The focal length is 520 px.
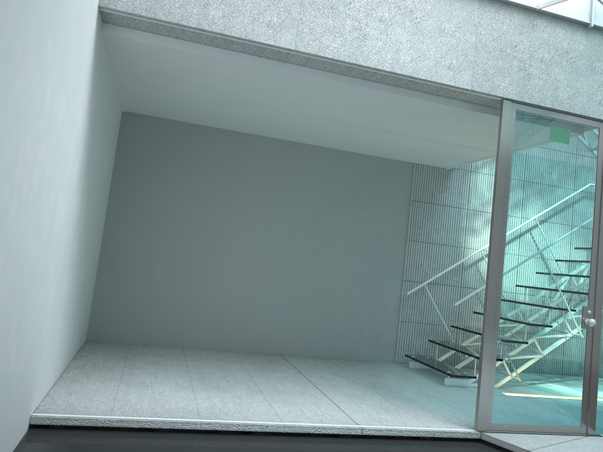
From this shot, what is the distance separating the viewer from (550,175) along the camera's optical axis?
11.1 ft

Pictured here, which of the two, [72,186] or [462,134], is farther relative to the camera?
[462,134]

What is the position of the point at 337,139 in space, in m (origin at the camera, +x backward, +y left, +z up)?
(-4.70, -0.32, 0.62)

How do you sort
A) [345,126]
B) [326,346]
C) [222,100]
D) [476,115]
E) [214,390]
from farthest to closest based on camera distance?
[326,346]
[345,126]
[222,100]
[476,115]
[214,390]

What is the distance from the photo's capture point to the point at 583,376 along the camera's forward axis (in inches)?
131

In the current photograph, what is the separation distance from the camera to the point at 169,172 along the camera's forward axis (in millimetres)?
4667

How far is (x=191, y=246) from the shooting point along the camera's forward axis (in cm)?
467

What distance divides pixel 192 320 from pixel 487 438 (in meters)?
2.62

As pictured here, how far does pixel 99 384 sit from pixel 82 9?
213 cm

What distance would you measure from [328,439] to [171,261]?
2.35m

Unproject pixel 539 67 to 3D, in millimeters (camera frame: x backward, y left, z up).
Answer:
(-3370, -1534, 908)

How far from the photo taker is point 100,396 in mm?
2898

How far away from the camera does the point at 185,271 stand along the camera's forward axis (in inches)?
183

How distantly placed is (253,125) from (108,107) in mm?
1304

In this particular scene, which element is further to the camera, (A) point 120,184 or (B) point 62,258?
(A) point 120,184

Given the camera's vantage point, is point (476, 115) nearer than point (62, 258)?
No

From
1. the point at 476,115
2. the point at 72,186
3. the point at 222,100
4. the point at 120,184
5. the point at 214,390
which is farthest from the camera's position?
the point at 120,184

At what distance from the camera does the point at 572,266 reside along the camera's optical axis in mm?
3369

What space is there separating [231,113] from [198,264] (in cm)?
140

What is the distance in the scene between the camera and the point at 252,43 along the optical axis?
2909 mm

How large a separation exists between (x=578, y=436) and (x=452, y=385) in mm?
1171

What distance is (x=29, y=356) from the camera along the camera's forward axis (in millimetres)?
2254

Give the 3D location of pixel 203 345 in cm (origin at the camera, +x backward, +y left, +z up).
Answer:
(-465, 87, -122)
